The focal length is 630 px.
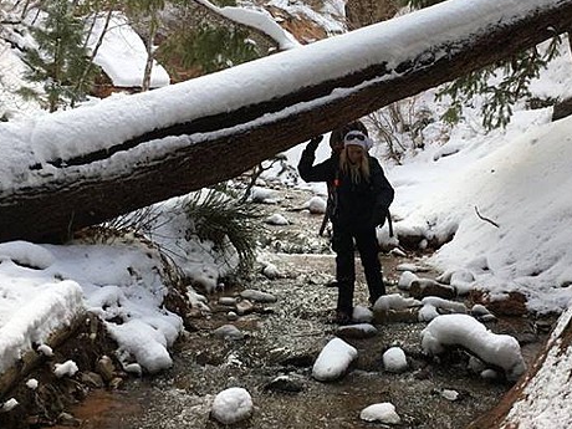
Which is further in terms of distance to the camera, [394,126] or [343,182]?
[394,126]

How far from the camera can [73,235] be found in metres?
5.40

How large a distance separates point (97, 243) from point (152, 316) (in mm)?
1036

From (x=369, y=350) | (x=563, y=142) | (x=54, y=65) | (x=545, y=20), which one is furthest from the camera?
(x=54, y=65)

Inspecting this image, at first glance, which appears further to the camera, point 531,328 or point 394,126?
point 394,126

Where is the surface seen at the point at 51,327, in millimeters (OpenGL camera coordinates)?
(-1234, -601, -3489)

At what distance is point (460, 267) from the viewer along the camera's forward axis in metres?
6.53

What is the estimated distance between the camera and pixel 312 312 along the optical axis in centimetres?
556

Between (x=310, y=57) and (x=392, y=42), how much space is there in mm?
726

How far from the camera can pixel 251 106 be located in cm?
511

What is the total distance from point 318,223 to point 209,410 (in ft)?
25.7

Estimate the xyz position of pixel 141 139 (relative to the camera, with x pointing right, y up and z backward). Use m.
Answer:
(-1.12, 0.58, -5.03)

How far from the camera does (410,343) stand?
4.57 m

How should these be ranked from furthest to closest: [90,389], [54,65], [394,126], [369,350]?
[394,126]
[54,65]
[369,350]
[90,389]

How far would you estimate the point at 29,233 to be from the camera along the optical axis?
16.3 feet

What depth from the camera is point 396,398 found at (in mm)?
3614

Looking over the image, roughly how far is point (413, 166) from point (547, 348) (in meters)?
14.7

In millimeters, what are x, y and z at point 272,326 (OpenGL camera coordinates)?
(-96, -907, -5137)

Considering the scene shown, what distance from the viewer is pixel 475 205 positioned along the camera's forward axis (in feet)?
26.7

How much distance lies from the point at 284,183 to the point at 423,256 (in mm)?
8621

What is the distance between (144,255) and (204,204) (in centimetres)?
146

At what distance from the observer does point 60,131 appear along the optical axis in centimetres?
497

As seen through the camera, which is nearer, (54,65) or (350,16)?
(54,65)
